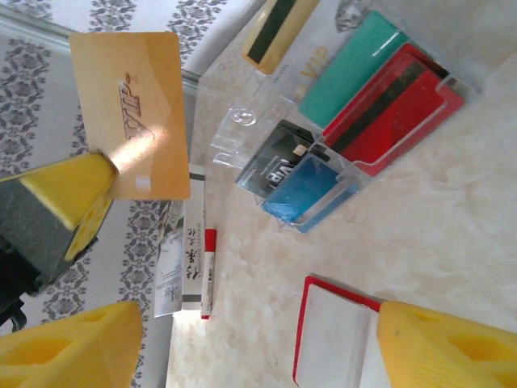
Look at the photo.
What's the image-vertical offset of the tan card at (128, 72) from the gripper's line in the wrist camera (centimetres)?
That's 6.0 cm up, gripper frame.

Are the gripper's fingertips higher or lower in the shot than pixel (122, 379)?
In the shot, the gripper's fingertips appear higher than pixel (122, 379).

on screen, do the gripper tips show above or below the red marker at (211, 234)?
In the shot, the gripper tips are below the red marker at (211, 234).

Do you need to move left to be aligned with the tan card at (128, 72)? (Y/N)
Y

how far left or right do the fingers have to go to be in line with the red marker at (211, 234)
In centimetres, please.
7.8 cm left or so.

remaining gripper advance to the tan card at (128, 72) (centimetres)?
Still 10.1 cm.

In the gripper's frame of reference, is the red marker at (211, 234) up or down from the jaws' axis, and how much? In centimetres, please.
It's 21.3 cm down.

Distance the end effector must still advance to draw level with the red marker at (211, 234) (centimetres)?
Close to 38.3 cm.

